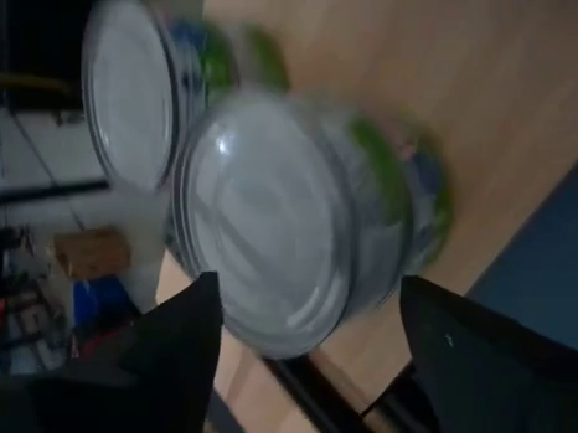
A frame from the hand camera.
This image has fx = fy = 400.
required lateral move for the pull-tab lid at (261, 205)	Left
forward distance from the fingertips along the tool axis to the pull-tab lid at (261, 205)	25 millimeters
